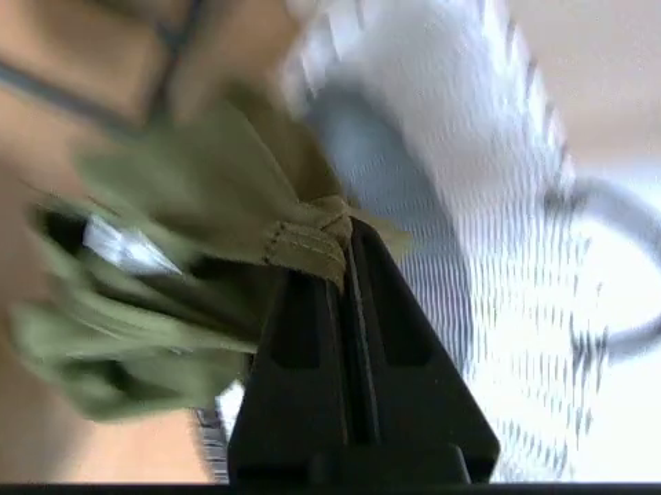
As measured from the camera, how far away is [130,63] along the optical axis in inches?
21.84

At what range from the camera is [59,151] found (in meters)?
0.527

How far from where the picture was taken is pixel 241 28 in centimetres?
61.8

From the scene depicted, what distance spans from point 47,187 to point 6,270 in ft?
0.367

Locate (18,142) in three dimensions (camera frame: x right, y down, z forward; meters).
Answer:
(-0.371, -0.126, 0.501)

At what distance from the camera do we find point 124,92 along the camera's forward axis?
0.556 meters

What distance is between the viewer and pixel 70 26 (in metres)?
0.522

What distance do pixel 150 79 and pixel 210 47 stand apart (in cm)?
9.4

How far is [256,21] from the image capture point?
62.5 cm

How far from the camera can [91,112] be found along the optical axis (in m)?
0.538

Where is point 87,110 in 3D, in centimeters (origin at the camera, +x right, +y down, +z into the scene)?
(-30.6, -17.3, 53.8)

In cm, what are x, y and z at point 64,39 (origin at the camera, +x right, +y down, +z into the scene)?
(-32.7, -25.6, 51.9)

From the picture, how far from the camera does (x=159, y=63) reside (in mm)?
570

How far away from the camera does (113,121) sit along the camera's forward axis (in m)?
0.552

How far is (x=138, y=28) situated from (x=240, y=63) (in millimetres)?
140
